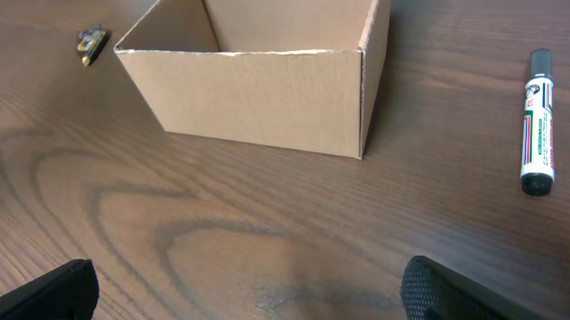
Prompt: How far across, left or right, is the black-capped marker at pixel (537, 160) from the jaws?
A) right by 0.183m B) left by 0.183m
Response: A

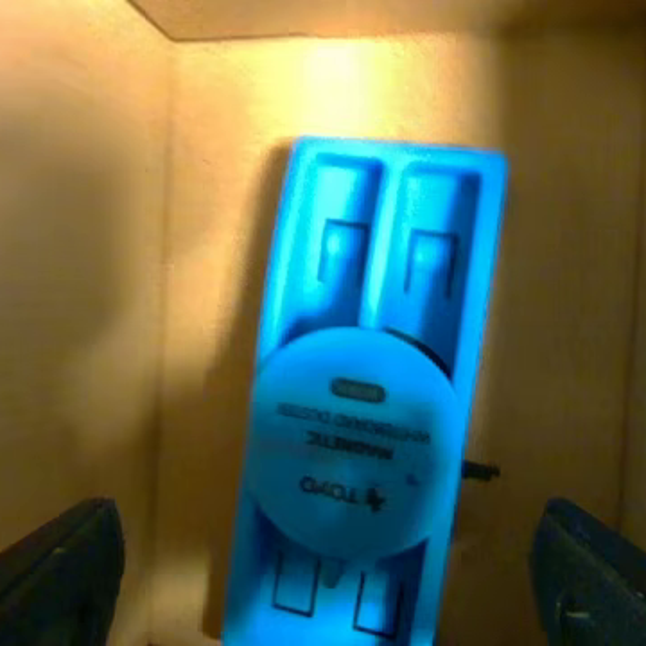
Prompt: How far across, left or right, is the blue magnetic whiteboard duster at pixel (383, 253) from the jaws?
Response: right by 0.015m

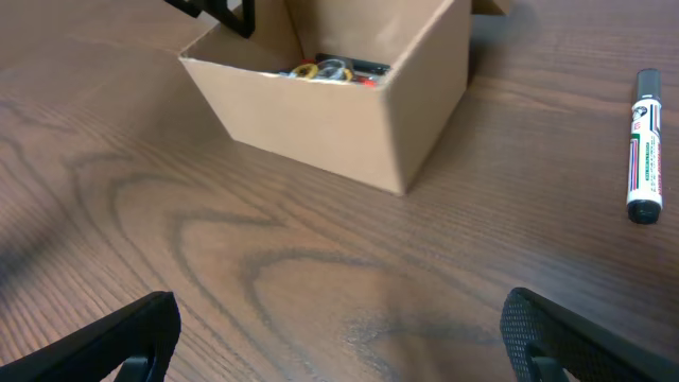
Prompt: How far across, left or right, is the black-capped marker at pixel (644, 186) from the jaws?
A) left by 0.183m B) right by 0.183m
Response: B

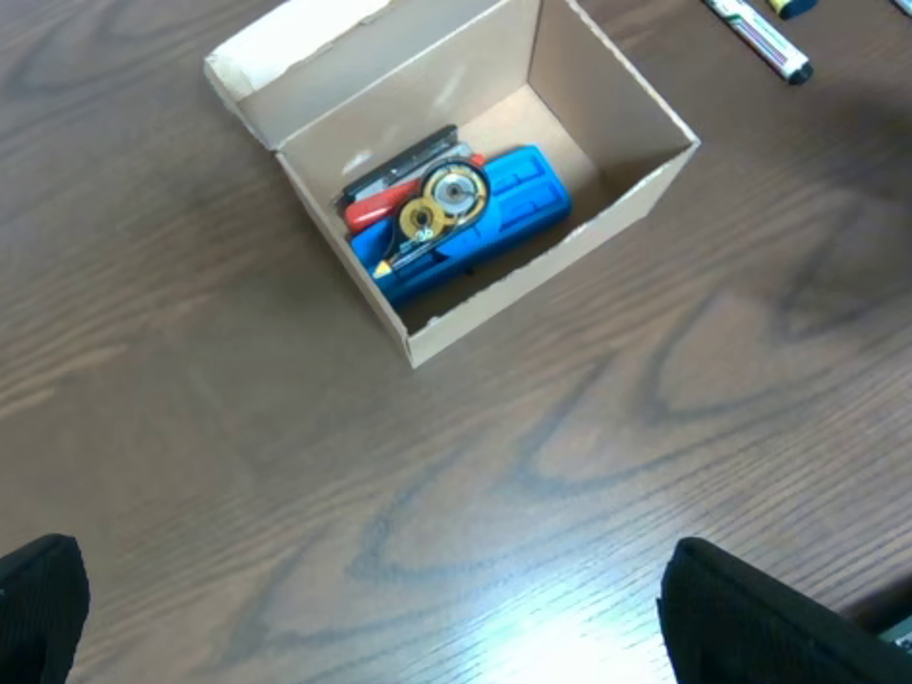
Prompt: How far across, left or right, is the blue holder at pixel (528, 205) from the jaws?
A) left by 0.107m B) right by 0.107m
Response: B

